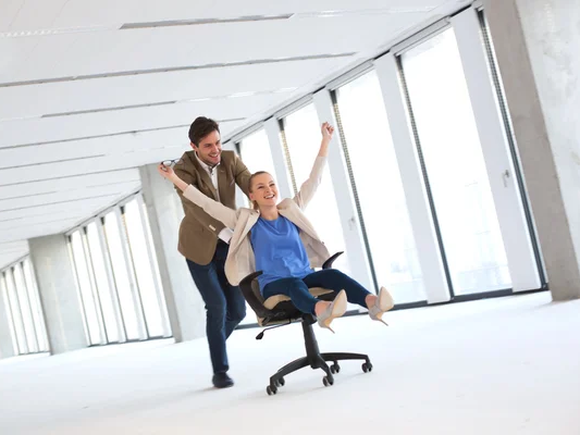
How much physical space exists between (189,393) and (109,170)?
23.7 feet

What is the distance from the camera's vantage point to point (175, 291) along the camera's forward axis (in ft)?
38.6

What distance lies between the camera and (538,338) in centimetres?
388

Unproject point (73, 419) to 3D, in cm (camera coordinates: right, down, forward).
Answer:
(-131, 122, 458)

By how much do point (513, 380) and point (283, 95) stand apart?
6.68 m

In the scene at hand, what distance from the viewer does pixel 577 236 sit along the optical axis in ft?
17.8

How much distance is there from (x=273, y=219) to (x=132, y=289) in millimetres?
11605

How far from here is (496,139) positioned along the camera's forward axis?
7013mm

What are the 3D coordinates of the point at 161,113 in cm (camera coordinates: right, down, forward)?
(-146, -118, 866)

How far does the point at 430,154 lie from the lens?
7.99 m

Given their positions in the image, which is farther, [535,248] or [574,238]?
[535,248]

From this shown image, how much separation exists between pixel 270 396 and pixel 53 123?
199 inches

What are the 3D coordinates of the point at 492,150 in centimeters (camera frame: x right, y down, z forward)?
(187, -62, 708)

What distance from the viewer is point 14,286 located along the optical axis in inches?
966

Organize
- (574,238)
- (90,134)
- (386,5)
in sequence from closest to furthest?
1. (574,238)
2. (386,5)
3. (90,134)

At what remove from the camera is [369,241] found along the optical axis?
9.16 metres

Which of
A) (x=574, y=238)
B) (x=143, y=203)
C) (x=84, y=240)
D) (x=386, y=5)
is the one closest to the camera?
(x=574, y=238)

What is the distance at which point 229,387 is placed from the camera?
15.1ft

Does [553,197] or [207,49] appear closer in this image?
[553,197]

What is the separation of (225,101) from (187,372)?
368 cm

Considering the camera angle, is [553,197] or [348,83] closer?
[553,197]

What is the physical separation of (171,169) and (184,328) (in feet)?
26.5

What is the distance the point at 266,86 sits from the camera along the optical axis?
8.56 m
